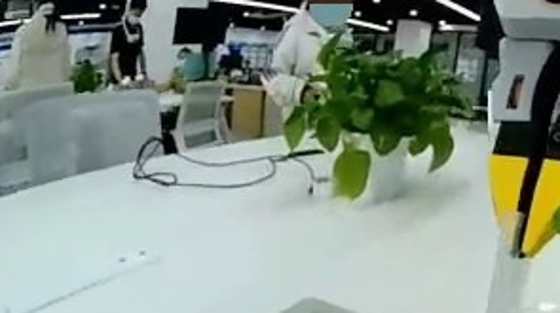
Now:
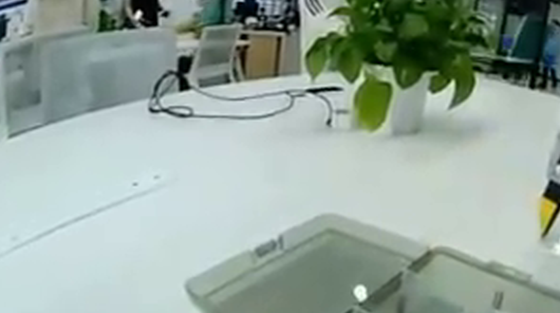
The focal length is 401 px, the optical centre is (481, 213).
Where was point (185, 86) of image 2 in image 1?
[170, 148]
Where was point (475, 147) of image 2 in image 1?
[456, 210]
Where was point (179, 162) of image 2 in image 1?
[164, 236]
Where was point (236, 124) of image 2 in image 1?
[219, 194]
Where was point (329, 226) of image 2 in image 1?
[311, 312]
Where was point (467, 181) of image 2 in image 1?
[448, 250]
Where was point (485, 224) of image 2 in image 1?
[465, 298]
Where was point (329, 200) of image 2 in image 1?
[311, 278]
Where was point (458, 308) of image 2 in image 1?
out of view
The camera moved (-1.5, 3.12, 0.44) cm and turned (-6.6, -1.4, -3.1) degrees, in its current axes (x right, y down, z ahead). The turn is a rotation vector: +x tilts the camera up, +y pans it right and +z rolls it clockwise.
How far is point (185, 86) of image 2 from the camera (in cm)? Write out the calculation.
Match in image 1: (170, 148)
Lens distortion: too large to triangulate
Estimated depth ≈ 203.1 cm
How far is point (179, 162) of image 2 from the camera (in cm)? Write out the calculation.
Match in image 1: (164, 236)
Lens distortion: too large to triangulate
Estimated depth ≈ 45.4 cm
